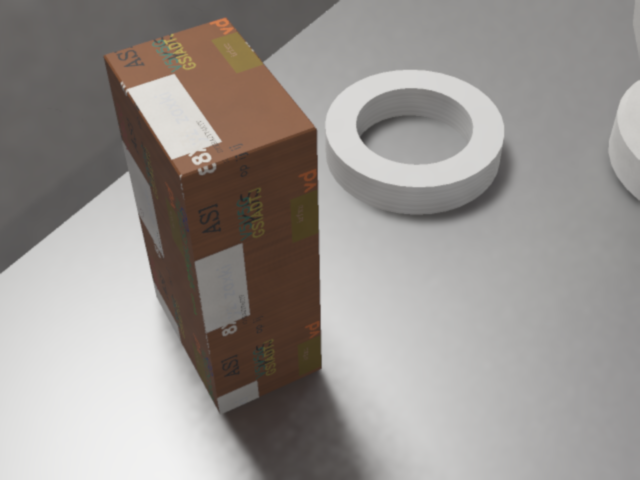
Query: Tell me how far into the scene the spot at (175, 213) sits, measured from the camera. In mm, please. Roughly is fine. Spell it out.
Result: four hundred twelve millimetres
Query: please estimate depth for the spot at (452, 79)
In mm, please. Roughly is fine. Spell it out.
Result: six hundred fifty-two millimetres
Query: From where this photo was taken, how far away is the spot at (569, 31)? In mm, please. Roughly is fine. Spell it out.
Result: seven hundred twenty-eight millimetres
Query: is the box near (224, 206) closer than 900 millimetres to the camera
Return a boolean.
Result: true
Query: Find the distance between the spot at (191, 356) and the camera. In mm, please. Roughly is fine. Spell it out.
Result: five hundred eighteen millimetres
